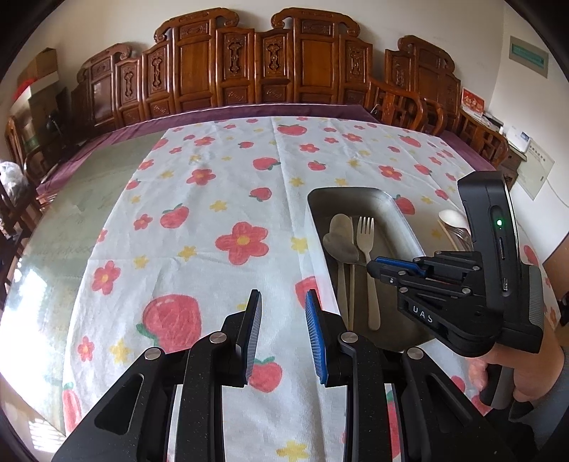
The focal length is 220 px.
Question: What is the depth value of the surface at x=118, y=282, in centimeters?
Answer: 23.2cm

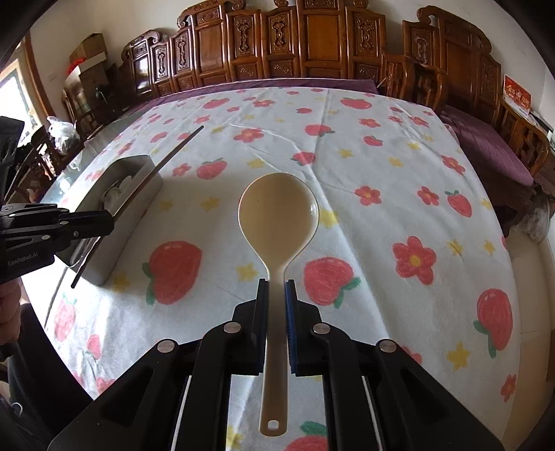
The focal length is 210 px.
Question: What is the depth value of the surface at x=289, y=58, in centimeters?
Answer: 90.5cm

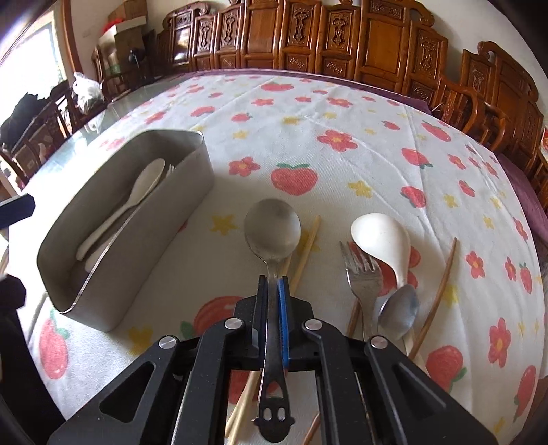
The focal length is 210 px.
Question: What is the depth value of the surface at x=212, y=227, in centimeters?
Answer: 18.6cm

